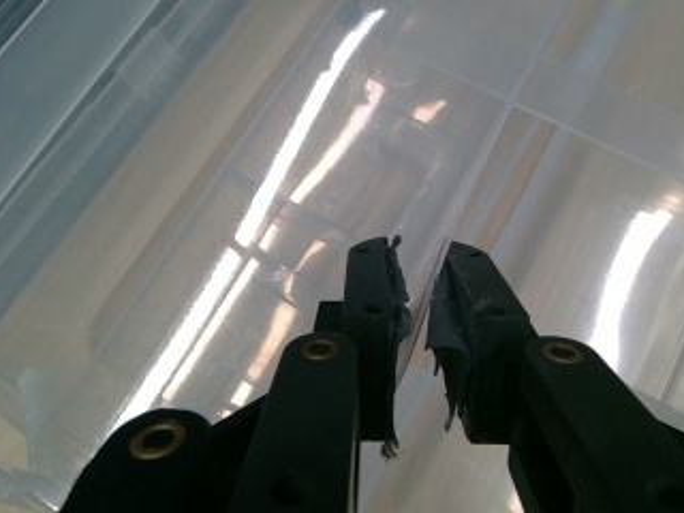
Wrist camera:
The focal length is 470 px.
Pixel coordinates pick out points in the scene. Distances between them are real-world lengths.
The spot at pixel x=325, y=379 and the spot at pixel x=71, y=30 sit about 36 cm from each other.
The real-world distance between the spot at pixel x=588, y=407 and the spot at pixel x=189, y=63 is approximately 34 cm.
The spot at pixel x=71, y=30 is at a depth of 33 cm.
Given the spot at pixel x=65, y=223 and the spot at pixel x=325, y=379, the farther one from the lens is the spot at pixel x=65, y=223.
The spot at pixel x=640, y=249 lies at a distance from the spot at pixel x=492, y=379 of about 24 cm.
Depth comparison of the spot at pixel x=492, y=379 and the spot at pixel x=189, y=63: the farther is the spot at pixel x=189, y=63.
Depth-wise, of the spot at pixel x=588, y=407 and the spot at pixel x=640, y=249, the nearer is the spot at pixel x=588, y=407.
